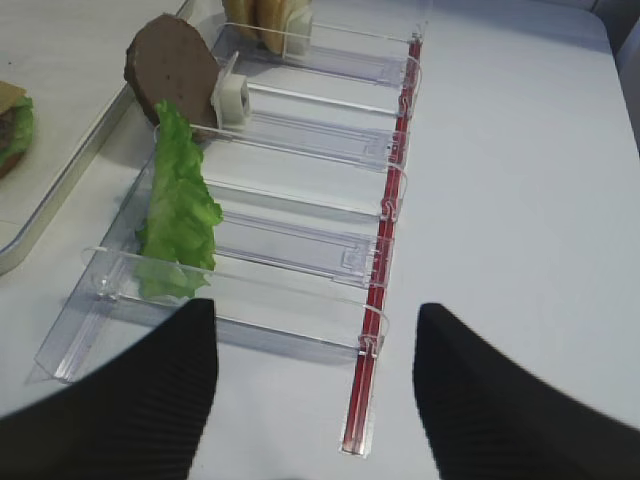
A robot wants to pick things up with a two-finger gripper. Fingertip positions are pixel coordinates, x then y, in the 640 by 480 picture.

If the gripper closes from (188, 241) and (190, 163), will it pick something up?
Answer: No

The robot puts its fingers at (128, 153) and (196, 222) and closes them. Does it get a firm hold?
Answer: No

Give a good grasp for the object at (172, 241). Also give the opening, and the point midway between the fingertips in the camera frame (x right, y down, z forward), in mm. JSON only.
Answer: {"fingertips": [[99, 205], [217, 168]], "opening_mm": 67, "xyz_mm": [-92, -22, 277]}

